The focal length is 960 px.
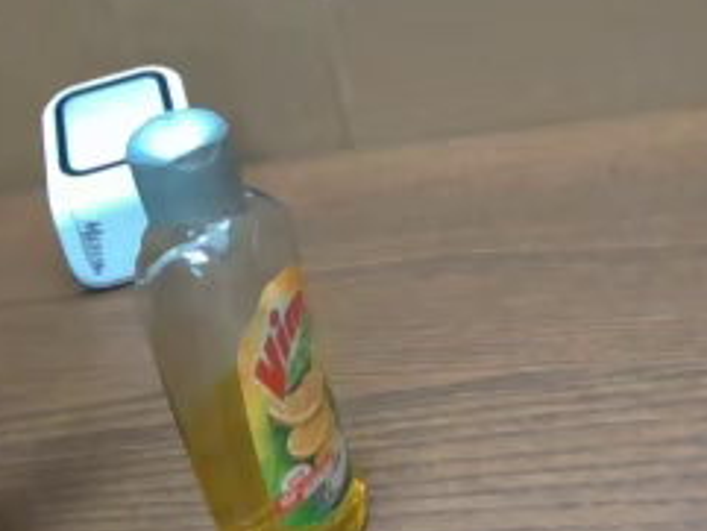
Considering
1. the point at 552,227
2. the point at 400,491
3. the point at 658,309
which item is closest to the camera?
the point at 400,491

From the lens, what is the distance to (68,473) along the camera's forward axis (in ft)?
1.347

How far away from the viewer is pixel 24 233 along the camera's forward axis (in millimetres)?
644

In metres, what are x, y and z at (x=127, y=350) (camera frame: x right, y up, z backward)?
(-0.117, -0.044, -0.489)

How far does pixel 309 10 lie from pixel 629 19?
20.0 centimetres

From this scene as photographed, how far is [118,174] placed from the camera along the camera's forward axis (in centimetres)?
52.6

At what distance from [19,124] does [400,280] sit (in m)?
0.366

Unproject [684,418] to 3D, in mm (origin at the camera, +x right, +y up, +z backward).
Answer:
(124, -57, -369)

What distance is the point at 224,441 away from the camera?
30.4 centimetres

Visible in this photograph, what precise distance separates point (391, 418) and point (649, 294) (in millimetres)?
134

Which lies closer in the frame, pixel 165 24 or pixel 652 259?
pixel 652 259

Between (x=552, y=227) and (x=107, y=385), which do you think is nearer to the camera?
(x=107, y=385)

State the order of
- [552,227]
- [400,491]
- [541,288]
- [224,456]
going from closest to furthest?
[224,456]
[400,491]
[541,288]
[552,227]

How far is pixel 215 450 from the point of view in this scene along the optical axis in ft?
1.008

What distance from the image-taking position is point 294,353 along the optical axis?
0.985 ft

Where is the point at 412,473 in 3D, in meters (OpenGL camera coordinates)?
(0.022, -0.079, -0.371)

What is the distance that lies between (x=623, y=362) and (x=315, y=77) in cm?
31.8

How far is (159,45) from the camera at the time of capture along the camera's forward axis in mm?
646

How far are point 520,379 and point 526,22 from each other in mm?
274

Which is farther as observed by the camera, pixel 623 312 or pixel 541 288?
pixel 541 288

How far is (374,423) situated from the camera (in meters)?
0.401

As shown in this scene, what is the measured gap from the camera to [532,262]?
1.581 ft

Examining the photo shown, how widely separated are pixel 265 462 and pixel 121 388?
173 millimetres
